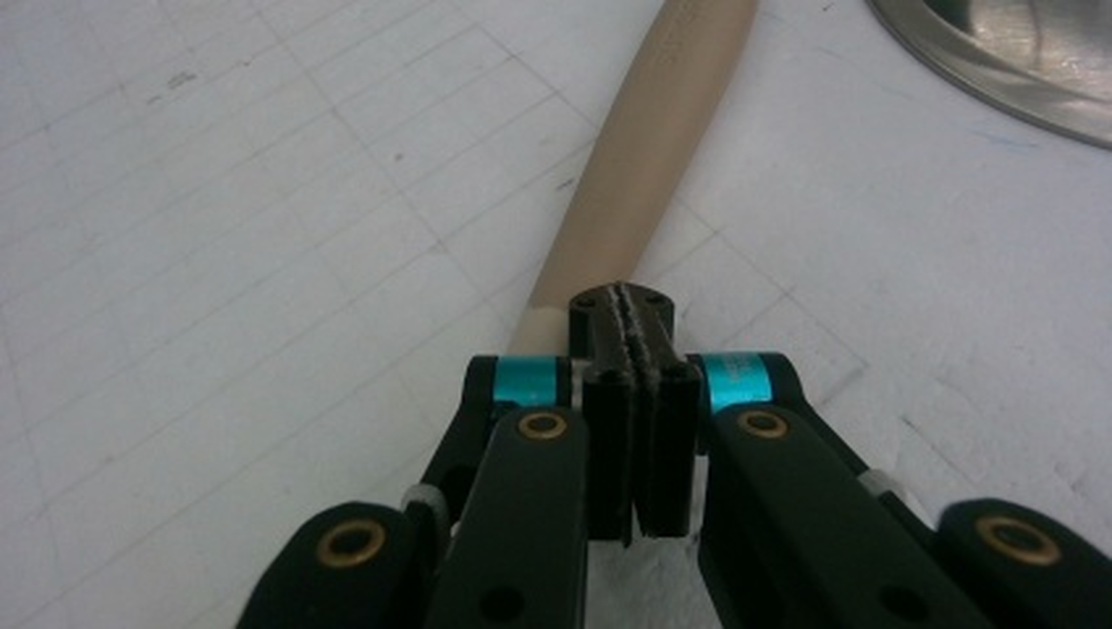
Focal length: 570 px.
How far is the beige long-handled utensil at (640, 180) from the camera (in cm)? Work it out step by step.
True size ≈ 1.6 cm
Edges: (590, 157), (671, 195)
Size in the image = sqrt((671 - 590)^2 + (195 - 157)^2) = 89 px
Distance from the camera = focal length * true size / size in the image = 570 * 1.6 / 89 = 10.2 cm
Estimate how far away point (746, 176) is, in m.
0.129
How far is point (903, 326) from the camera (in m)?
0.109
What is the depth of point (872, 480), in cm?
6.3
